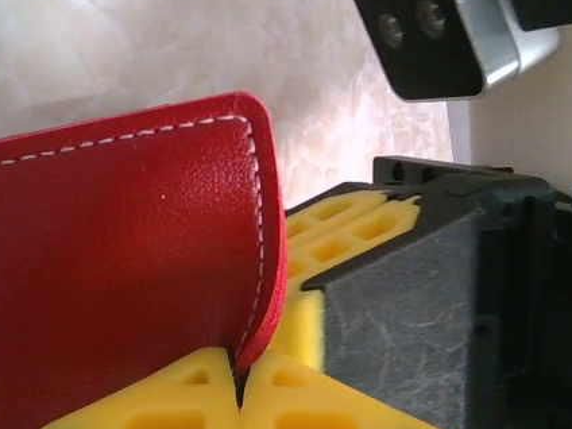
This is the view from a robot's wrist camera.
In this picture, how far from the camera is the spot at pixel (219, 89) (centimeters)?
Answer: 18.5 centimeters.
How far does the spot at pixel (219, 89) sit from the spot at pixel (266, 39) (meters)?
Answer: 0.047 meters.
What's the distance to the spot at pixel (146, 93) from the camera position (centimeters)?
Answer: 15.0 centimeters.
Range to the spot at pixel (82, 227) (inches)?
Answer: 3.2 inches.
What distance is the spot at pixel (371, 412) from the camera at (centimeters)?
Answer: 7.2 centimeters.
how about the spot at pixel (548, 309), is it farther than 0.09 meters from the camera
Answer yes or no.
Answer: Yes.
